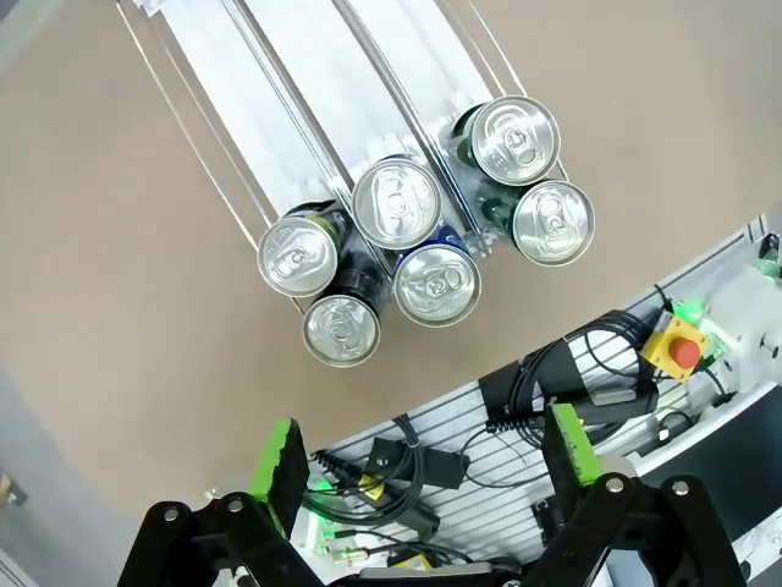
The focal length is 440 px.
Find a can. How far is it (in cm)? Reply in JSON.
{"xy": [397, 202], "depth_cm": 24.6}
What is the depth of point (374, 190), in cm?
24.6
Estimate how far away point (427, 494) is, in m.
0.67
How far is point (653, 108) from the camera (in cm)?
34.6
